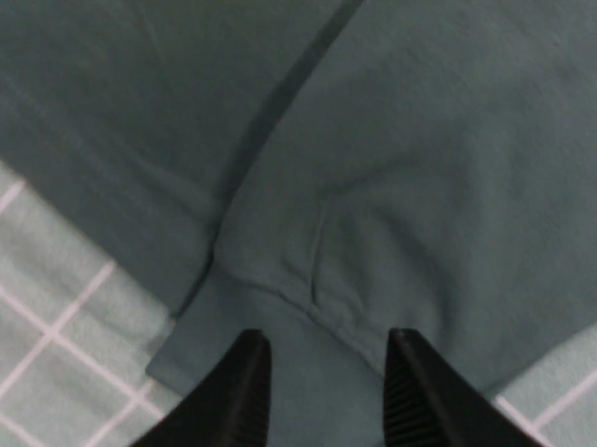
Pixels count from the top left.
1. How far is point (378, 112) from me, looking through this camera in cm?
approximately 18.7 centimeters
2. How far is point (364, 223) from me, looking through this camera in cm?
approximately 19.7 centimeters
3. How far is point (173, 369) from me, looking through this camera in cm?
approximately 21.4 centimeters
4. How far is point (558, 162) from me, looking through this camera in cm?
approximately 19.1 centimeters
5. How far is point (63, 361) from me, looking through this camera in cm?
approximately 21.3 centimeters
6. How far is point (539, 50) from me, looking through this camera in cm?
approximately 18.1 centimeters
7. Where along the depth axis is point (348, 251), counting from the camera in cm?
approximately 20.0 centimeters
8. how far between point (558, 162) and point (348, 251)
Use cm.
approximately 7.8 centimeters
